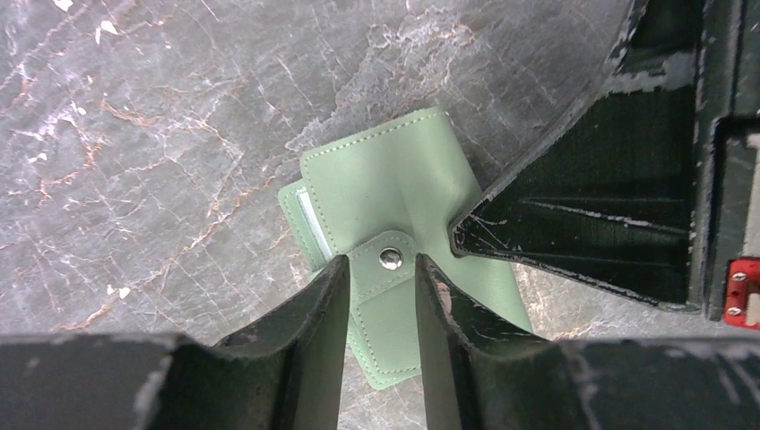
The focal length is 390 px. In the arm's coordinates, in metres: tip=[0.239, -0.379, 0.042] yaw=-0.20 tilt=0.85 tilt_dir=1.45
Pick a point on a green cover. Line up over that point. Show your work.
Green cover: at (384, 190)
Going straight down, the gripper lands at: (383, 261)
Error right in the picture ≈ 0.001 m
Error up in the picture ≈ 0.029 m
Picture right, in the arm's axes = (cos(yaw), sin(yaw)) = (cos(-0.20), sin(-0.20)) = (0.980, -0.199)
Picture up, in the arm's axes = (-sin(yaw), cos(yaw)) = (0.199, 0.980)
Move = error right × picture right + error up × picture up = 0.001 × (0.980, -0.199) + 0.029 × (0.199, 0.980) = (0.007, 0.028) m
Target = tip + move = (0.239, -0.379) + (0.007, 0.028) = (0.246, -0.351) m
Length of the move = √(0.007² + 0.028²) = 0.029 m
Lined up before moving (within 0.02 m)? 0.029 ≥ 0.02, so no
